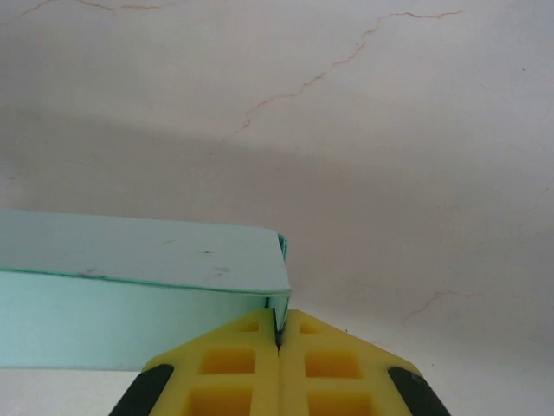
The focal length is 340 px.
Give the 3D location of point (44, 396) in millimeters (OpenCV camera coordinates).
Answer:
(-120, 98, 175)

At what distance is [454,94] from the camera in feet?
0.819

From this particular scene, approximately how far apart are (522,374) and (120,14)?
351 mm

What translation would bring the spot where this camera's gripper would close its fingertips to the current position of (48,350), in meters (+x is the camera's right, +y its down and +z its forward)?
(-0.065, 0.006, 0.001)

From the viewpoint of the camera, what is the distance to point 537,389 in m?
0.206

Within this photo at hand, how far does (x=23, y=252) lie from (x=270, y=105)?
17.9 cm

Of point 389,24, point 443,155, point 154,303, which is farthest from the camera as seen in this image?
point 389,24

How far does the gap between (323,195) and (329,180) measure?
0.036 feet

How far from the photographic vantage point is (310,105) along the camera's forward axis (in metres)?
0.234

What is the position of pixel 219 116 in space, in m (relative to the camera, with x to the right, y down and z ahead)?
(-0.037, -0.060, 0.224)

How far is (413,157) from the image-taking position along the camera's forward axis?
233 millimetres

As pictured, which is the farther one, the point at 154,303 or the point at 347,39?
the point at 347,39

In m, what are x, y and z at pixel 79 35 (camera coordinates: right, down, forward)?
(-0.132, -0.116, 0.226)

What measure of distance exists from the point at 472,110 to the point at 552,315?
0.486ft

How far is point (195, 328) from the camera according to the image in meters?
0.096

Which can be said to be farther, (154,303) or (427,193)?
(427,193)

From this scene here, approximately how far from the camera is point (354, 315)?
204 mm

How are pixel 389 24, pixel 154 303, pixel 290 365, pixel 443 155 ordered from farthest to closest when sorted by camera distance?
pixel 389 24, pixel 443 155, pixel 154 303, pixel 290 365

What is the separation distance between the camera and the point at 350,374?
7.0 centimetres

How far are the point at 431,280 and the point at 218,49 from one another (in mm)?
210

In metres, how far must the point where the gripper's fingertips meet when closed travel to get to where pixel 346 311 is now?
0.120

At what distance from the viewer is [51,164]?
0.669ft

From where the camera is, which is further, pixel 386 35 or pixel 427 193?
pixel 386 35

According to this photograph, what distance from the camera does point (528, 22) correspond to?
0.900 feet

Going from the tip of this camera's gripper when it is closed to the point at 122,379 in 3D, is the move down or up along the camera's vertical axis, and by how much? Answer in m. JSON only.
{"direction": "down", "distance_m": 0.058}

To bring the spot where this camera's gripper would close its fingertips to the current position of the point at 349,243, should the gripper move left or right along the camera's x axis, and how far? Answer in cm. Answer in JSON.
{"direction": "right", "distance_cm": 4.5}
